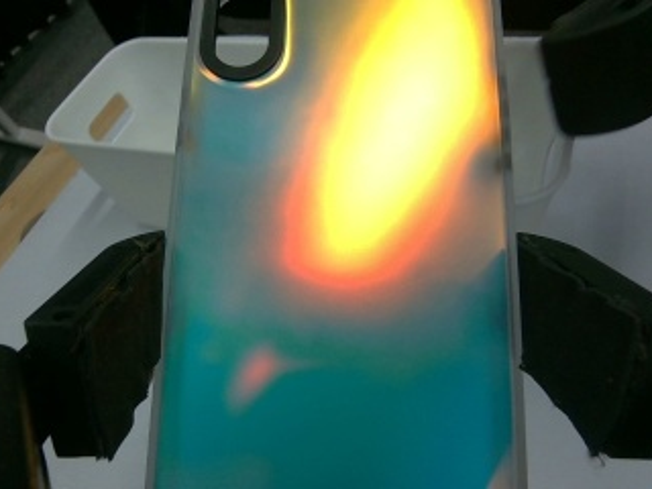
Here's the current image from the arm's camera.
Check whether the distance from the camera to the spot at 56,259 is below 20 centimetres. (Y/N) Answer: N.
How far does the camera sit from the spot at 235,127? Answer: Approximately 8.6 centimetres.
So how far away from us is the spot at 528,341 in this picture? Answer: Approximately 8.5 centimetres.
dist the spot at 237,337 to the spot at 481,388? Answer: Approximately 4.5 centimetres.
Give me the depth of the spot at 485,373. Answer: Approximately 8.2 centimetres.
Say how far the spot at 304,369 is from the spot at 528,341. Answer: Approximately 4.2 centimetres.
